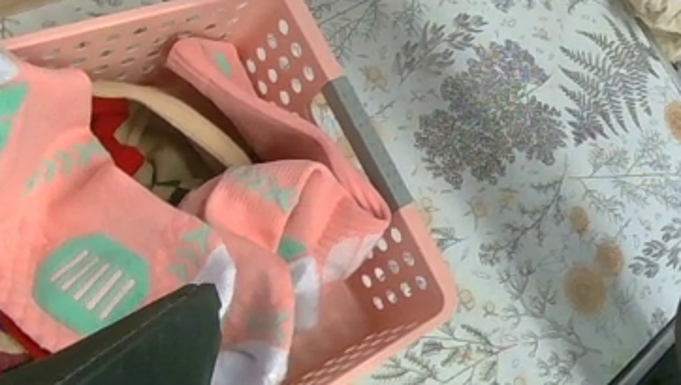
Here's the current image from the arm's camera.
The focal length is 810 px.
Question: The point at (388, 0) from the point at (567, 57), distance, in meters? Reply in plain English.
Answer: Close to 0.169 meters.

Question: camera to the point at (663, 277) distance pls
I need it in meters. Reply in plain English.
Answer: I'd say 0.626 meters.

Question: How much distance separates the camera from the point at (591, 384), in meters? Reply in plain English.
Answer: I'd say 0.562 meters.

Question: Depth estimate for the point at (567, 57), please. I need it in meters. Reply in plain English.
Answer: It's about 0.659 meters away.

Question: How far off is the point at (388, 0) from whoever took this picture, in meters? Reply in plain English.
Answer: About 0.595 meters from the camera.

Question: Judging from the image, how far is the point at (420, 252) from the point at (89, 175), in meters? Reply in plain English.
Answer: Looks like 0.172 meters.

